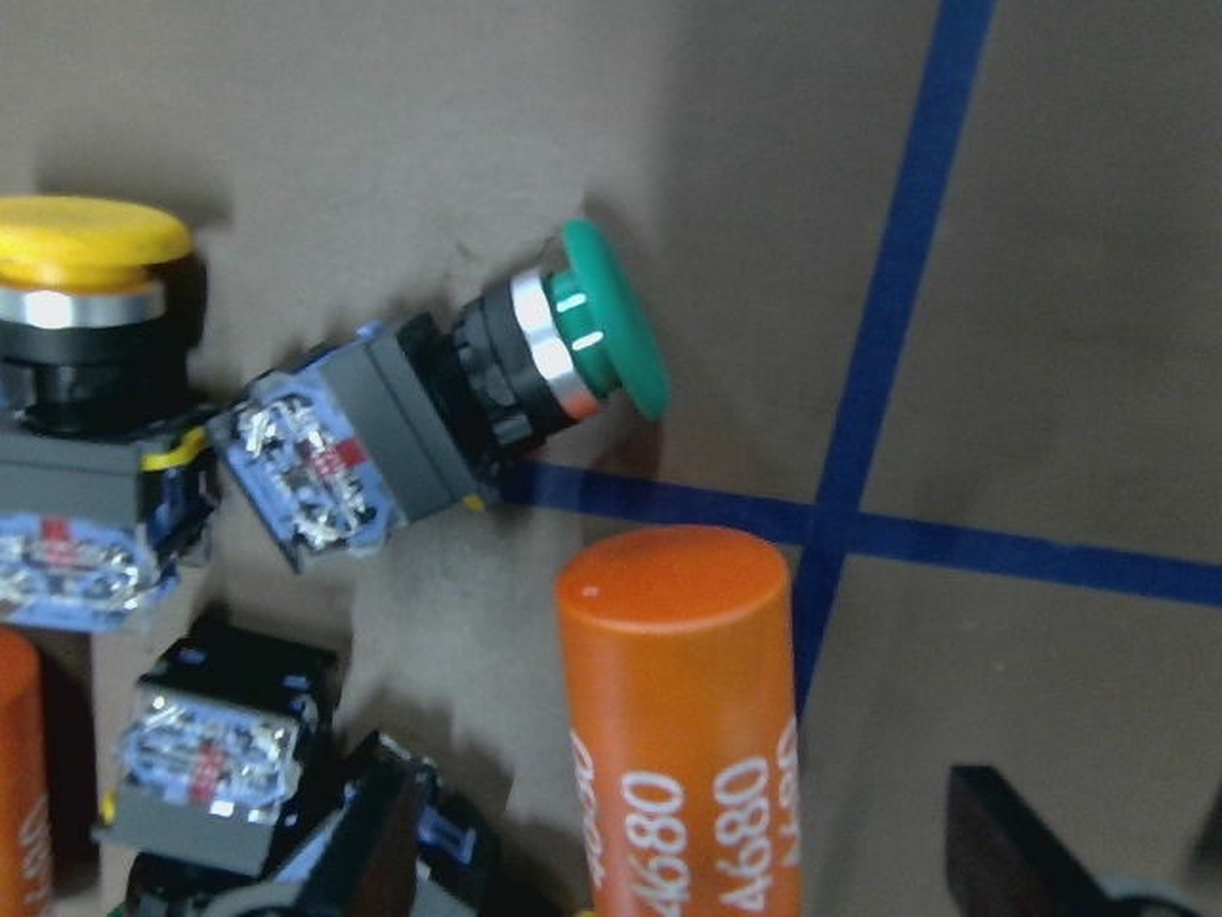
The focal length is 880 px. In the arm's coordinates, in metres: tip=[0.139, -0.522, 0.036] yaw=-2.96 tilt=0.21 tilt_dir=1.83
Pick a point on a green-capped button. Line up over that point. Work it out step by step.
Green-capped button: pixel (575, 354)
Going straight down, the gripper lands at: (684, 779)
Error right in the picture: about -0.017 m
Error up in the picture: about 0.077 m
Picture right, in the arm's axes = (cos(yaw), sin(yaw)) = (cos(-2.96), sin(-2.96)) = (-0.984, -0.181)
Picture up, in the arm's axes = (-sin(yaw), cos(yaw)) = (0.181, -0.984)
Move = error right * picture right + error up * picture up = -0.017 * (-0.984, -0.181) + 0.077 * (0.181, -0.984) = (0.031, -0.073) m
Target = tip + move = (0.139, -0.522) + (0.031, -0.073) = (0.170, -0.595) m
Length of the move = sqrt(0.031^2 + (-0.073)^2) = 0.079 m
Lined up before the move (within 0.02 m)? 0.079 >= 0.02, so no
